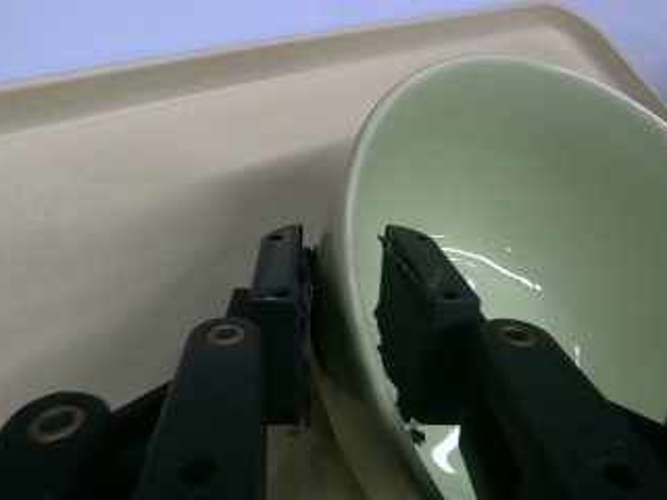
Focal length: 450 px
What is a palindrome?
A palindrome is a word or phrase that reads the same forwards and backwards.
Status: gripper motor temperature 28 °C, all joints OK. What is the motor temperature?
28 °C
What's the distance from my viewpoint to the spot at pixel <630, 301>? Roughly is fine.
About 167 mm.
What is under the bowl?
A beige tray
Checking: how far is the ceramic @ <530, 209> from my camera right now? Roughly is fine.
About 172 mm.
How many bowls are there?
One
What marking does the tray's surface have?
Fine speckles
